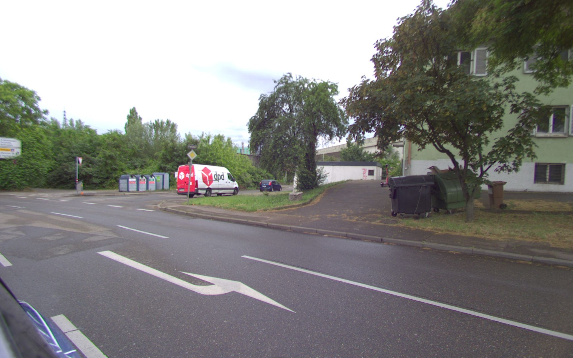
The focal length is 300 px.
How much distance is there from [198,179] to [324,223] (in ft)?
49.1

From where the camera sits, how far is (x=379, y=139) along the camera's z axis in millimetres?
9902

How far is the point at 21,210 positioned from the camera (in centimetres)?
1472

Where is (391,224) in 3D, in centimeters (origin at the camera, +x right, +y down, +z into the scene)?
(343, 141, 933)

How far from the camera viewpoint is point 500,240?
706cm

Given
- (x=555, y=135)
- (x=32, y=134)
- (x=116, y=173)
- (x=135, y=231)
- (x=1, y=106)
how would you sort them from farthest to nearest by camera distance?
1. (x=116, y=173)
2. (x=32, y=134)
3. (x=1, y=106)
4. (x=555, y=135)
5. (x=135, y=231)

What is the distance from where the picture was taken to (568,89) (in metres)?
13.4

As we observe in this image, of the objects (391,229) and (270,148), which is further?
(270,148)

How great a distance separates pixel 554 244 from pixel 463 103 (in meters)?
3.63

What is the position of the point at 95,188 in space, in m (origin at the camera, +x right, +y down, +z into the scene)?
(-22.34, 1.16, 35.58)

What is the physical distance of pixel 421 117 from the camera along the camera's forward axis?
10.1 metres

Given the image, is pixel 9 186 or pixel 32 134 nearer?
pixel 9 186

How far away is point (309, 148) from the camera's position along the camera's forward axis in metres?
20.3

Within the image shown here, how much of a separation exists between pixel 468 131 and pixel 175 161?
33888 millimetres

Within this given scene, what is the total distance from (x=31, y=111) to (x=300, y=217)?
3401cm

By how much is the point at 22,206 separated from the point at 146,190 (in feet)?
45.9

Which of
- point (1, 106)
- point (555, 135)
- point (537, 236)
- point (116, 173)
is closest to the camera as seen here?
point (537, 236)

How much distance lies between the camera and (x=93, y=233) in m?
8.47

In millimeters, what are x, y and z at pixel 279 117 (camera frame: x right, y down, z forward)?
(-131, -3393, 17243)

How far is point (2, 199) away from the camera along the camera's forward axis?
2157cm

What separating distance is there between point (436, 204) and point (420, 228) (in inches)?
92.1

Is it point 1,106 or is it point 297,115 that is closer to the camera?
point 297,115

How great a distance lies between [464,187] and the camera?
9.65m
